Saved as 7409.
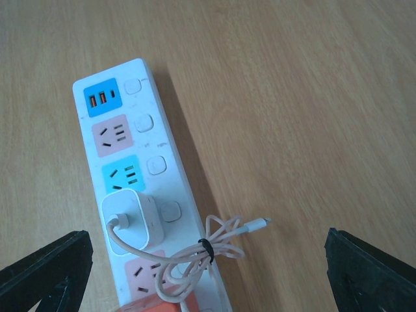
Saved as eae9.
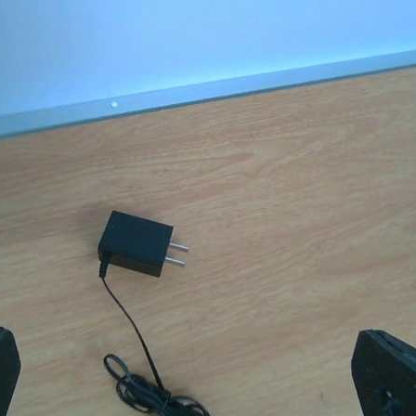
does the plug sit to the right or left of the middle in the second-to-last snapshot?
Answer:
left
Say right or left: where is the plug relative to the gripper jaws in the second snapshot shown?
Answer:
left
